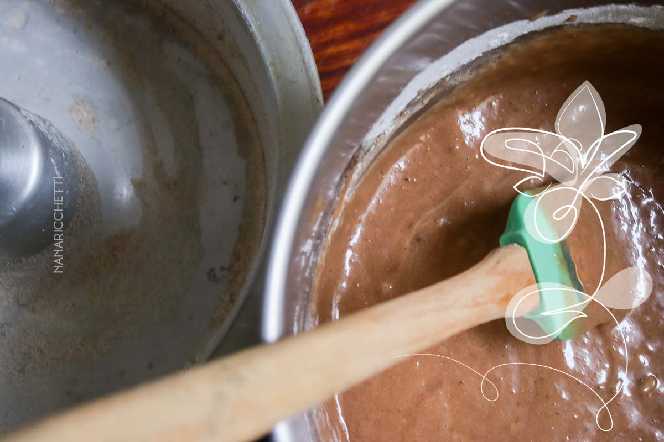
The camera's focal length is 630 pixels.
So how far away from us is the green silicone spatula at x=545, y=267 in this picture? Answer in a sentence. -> From where the picture was taken, the green silicone spatula at x=545, y=267 is about 223 mm away.
